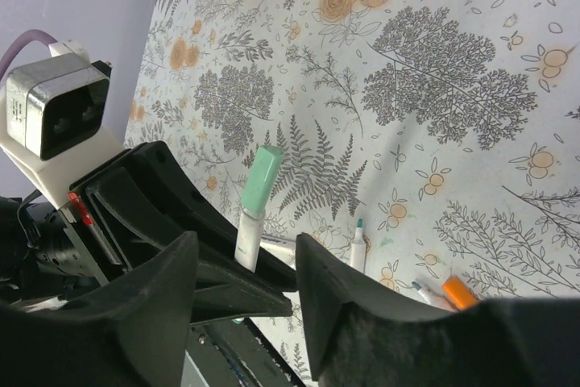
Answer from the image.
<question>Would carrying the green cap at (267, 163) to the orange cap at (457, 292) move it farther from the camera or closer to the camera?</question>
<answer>Farther</answer>
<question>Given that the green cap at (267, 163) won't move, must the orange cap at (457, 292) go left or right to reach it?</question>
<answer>Left</answer>
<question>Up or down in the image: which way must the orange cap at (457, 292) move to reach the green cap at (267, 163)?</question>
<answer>Up</answer>
